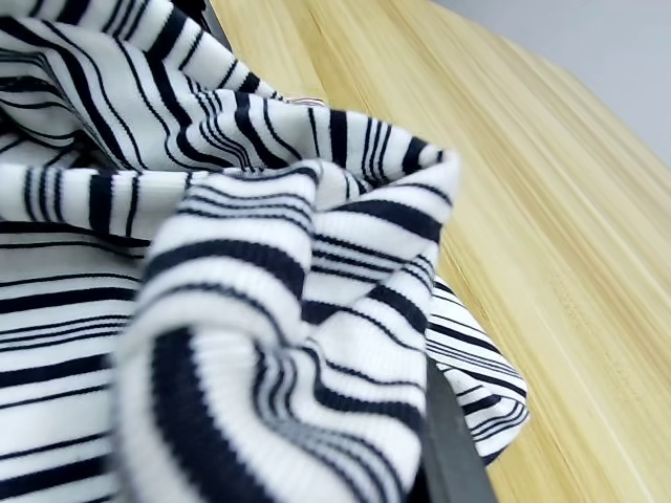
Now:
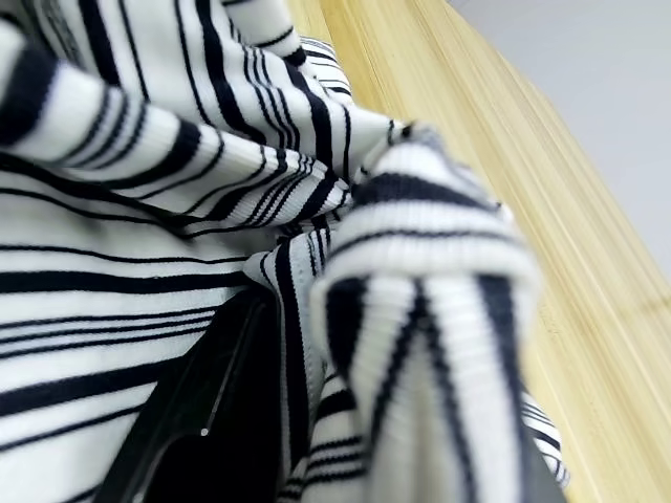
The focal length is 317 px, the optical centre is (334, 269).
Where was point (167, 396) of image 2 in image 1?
moved
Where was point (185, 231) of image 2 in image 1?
moved
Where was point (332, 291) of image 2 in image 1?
moved
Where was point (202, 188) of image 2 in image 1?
moved
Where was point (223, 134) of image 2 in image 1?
moved
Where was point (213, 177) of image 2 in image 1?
moved
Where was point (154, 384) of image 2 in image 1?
moved
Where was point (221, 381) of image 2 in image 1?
moved
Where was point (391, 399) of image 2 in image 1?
moved
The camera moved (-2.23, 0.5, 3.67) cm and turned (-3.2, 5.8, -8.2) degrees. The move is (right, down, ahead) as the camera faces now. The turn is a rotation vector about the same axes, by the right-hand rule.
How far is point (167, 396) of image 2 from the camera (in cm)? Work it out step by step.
Match in image 1: it moved, so can't triangulate
Depth ≈ 6.1 cm
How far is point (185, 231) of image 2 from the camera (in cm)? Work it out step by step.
Match in image 1: it moved, so can't triangulate
Depth ≈ 8.2 cm
